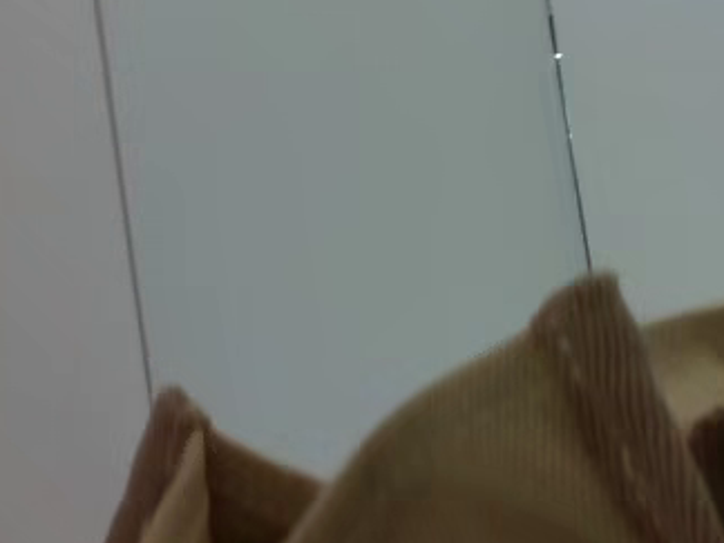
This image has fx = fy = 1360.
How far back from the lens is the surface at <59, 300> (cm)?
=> 54.4
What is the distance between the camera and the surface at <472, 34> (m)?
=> 0.832
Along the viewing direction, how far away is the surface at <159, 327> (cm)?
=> 59.0
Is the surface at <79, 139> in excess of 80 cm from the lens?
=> no
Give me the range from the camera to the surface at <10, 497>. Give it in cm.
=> 51.3
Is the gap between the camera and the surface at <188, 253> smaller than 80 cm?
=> yes
